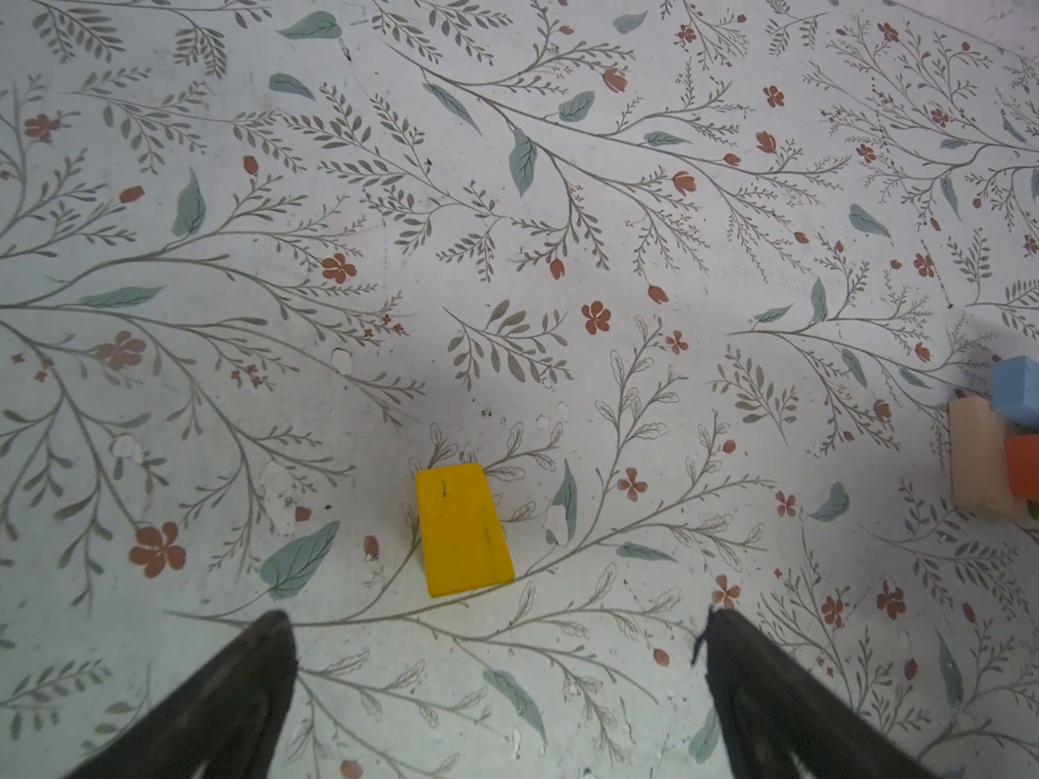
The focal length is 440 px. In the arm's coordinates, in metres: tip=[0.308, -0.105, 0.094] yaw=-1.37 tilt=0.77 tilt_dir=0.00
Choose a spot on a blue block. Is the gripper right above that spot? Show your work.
Blue block: at (1024, 395)
Spot straight below the gripper: (471, 598)
Error right in the image ~ 0.296 m
Error up in the image ~ 0.082 m
Image right, in the arm's axes = (cos(yaw), sin(yaw)) = (cos(-1.37), sin(-1.37)) = (0.199, -0.980)
Image up, in the arm's axes = (-sin(yaw), cos(yaw)) = (0.980, 0.199)
Move = error right * image right + error up * image up = 0.296 * (0.199, -0.980) + 0.082 * (0.980, 0.199) = (0.139, -0.274) m
Target = tip + move = (0.308, -0.105) + (0.139, -0.274) = (0.447, -0.379) m
Distance to move = sqrt(0.139**2 + (-0.274)**2) = 0.307 m
Lined up (within 0.02 m)? 0.307 >= 0.02, so no
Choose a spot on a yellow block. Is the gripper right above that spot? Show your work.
Yellow block: at (464, 530)
Spot straight below the gripper: (471, 598)
Error right in the image ~ -0.001 m
Error up in the image ~ 0.020 m
Image right, in the arm's axes = (cos(yaw), sin(yaw)) = (cos(-1.37), sin(-1.37)) = (0.199, -0.980)
Image up, in the arm's axes = (-sin(yaw), cos(yaw)) = (0.980, 0.199)
Move = error right * image right + error up * image up = -0.001 * (0.199, -0.980) + 0.020 * (0.980, 0.199) = (0.019, 0.005) m
Target = tip + move = (0.308, -0.105) + (0.019, 0.005) = (0.327, -0.100) m
Distance to move = sqrt(0.019**2 + 0.005**2) = 0.01965 m
Lined up (within 0.02 m)? 0.01965 < 0.02, so yes
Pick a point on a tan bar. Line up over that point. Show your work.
Tan bar: at (977, 458)
Spot straight below the gripper: (471, 598)
Error right in the image ~ 0.278 m
Error up in the image ~ 0.052 m
Image right, in the arm's axes = (cos(yaw), sin(yaw)) = (cos(-1.37), sin(-1.37)) = (0.199, -0.980)
Image up, in the arm's axes = (-sin(yaw), cos(yaw)) = (0.980, 0.199)
Move = error right * image right + error up * image up = 0.278 * (0.199, -0.980) + 0.052 * (0.980, 0.199) = (0.106, -0.262) m
Target = tip + move = (0.308, -0.105) + (0.106, -0.262) = (0.414, -0.367) m
Distance to move = sqrt(0.106**2 + (-0.262)**2) = 0.283 m
Lined up already (within 0.02 m)? 0.283 >= 0.02, so no
